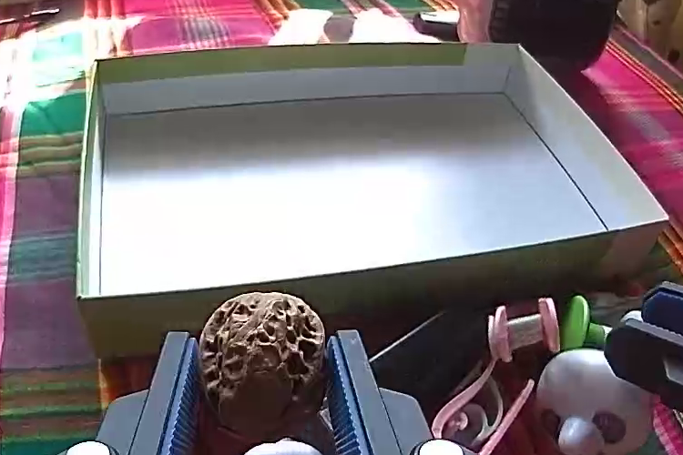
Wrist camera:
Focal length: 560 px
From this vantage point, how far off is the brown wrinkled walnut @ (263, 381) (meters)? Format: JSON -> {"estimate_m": 0.100}
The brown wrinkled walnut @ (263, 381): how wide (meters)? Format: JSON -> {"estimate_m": 0.024}
